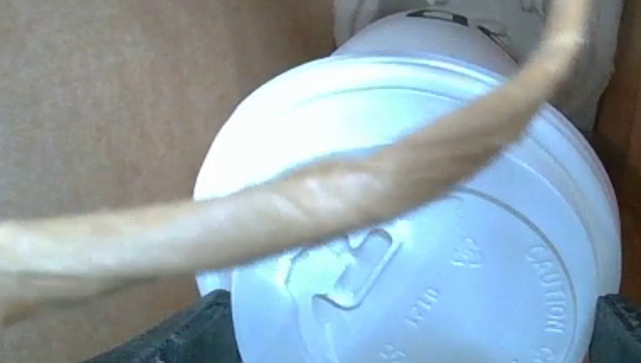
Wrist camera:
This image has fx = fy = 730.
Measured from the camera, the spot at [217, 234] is 14 centimeters away.
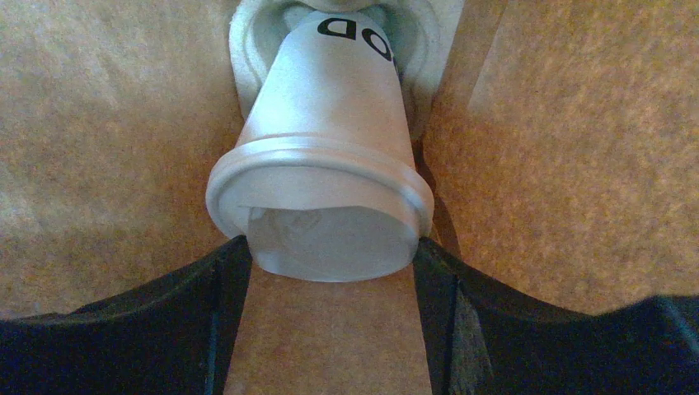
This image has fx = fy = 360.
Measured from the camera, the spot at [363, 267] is 16 centimeters away.
